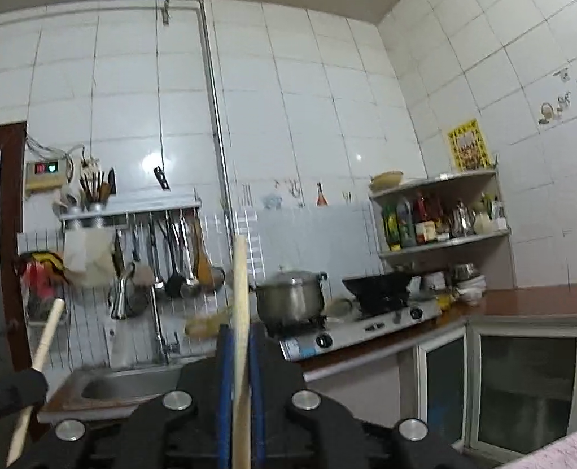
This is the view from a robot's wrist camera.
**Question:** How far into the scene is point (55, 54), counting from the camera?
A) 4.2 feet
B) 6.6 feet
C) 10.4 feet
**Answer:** A) 4.2 feet

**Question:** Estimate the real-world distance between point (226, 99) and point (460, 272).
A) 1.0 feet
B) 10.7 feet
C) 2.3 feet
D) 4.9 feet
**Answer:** D) 4.9 feet

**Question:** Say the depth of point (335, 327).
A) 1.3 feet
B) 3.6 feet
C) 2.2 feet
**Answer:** B) 3.6 feet

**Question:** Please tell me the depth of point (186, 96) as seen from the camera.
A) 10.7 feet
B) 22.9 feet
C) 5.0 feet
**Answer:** C) 5.0 feet

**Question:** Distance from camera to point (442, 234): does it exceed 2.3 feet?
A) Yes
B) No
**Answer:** A) Yes

